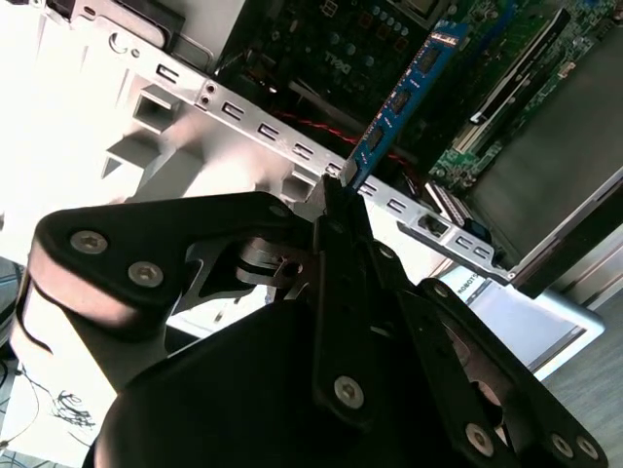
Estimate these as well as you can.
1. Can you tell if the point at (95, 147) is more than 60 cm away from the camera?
No
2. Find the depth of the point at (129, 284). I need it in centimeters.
Approximately 7.3 cm
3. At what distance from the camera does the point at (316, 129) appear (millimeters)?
Approximately 223 mm
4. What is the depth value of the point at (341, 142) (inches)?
Approximately 8.8 in
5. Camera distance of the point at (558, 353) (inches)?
Approximately 20.1 in
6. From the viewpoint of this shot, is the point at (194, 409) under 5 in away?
Yes
